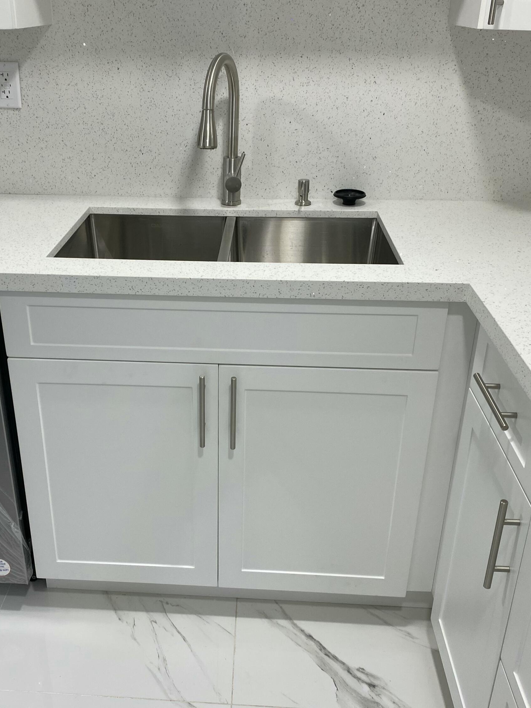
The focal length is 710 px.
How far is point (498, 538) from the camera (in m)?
1.123
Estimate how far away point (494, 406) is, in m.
1.175
